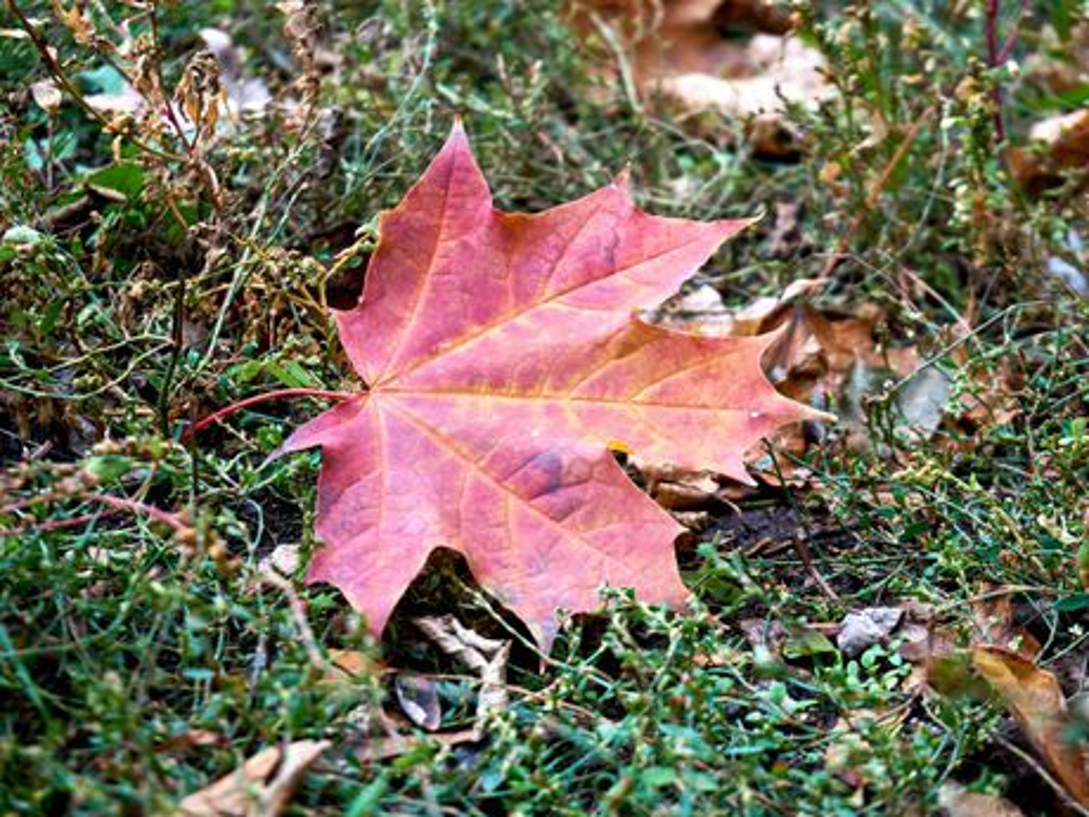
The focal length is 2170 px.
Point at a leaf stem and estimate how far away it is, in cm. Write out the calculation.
Pixel: (263, 399)
Edge pixels: (183, 436), (351, 394)
Apparent span = √((351 − 183)² + (436 − 394)²) = 173 px
Actual span ≈ 4.3 cm
Distance from the camera = focal length × actual span ÷ apparent span = 2170 × 4.3 ÷ 173 = 53.9 cm
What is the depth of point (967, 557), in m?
0.53
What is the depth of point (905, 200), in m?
0.69
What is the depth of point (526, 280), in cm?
54.8
